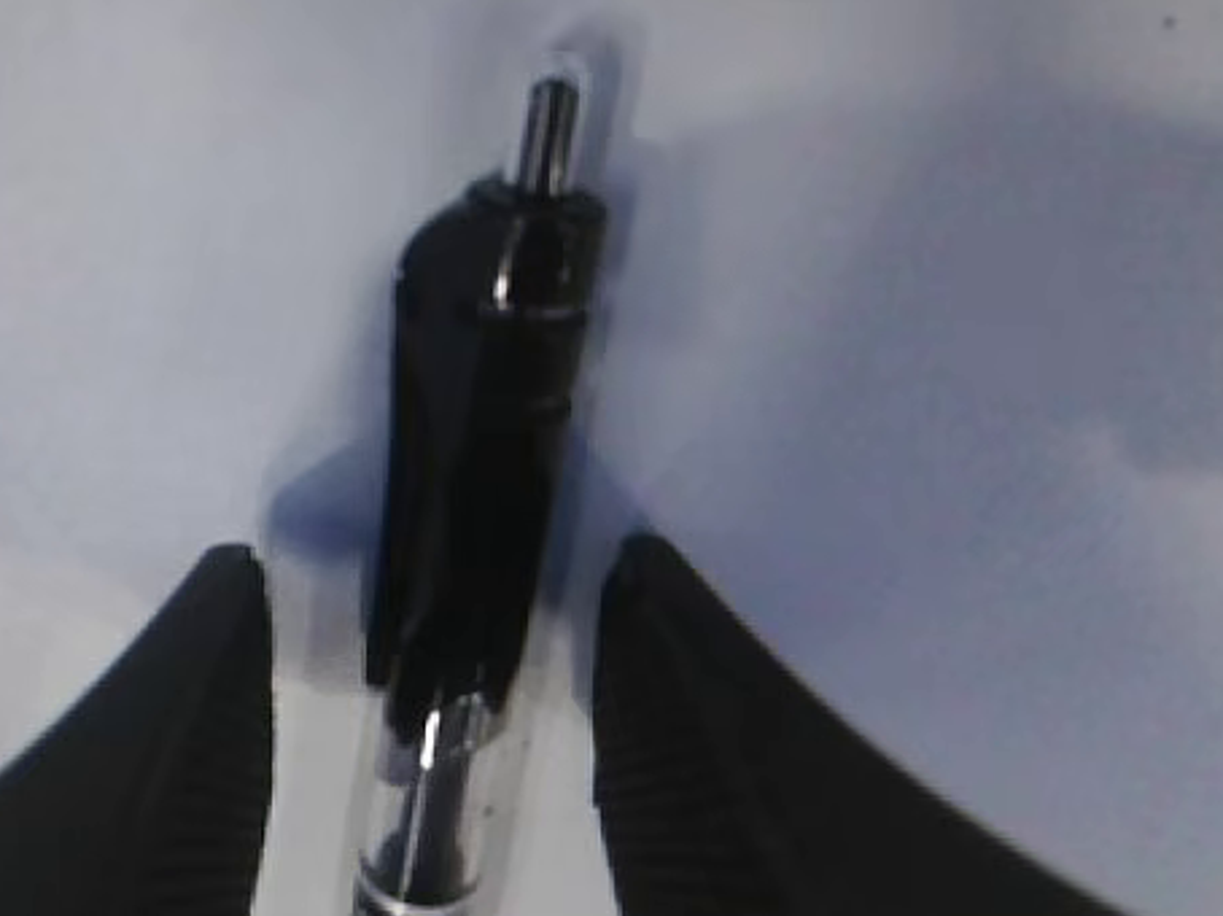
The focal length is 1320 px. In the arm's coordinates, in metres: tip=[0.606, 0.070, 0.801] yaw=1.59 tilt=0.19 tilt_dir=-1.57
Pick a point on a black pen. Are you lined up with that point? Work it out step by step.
Black pen: pixel (497, 273)
Where the gripper would land: (426, 578)
Gap right in the picture ≈ 0.006 m
Gap up in the picture ≈ 0.032 m
Picture right, in the arm's axes = (cos(yaw), sin(yaw)) = (cos(1.59), sin(1.59)) = (-0.019, 1.000)
Picture up, in the arm's axes = (-sin(yaw), cos(yaw)) = (-1.000, -0.019)
Move = gap right × picture right + gap up × picture up = 0.006 × (-0.019, 1.000) + 0.032 × (-1.000, -0.019) = (-0.032, 0.005) m
Goal = tip + move = (0.606, 0.070) + (-0.032, 0.005) = (0.574, 0.075) m
Distance to move = √((-0.032)² + 0.005²) = 0.032 m
Lined up (within 0.02 m)? 0.032 ≥ 0.02, so no
